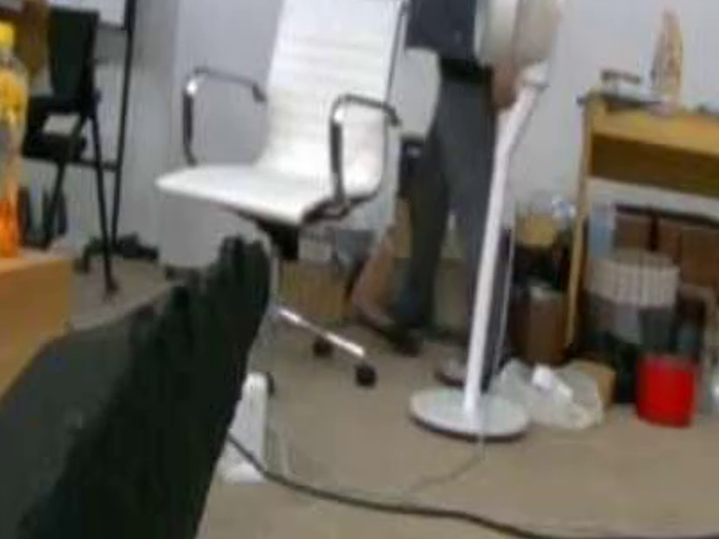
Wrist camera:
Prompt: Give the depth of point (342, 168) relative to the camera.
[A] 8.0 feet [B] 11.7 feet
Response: [A]

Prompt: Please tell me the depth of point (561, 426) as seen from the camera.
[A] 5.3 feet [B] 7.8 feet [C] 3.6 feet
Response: [B]

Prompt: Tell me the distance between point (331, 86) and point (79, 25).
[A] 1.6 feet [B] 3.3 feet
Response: [B]

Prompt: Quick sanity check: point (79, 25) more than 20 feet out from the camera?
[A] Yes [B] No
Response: [B]

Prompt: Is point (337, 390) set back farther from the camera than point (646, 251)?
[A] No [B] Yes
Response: [A]

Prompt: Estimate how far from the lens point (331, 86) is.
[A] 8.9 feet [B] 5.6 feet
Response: [A]

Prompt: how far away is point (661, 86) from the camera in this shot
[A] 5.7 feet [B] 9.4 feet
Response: [B]

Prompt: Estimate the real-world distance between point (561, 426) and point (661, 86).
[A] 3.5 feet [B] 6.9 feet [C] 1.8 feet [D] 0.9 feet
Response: [A]

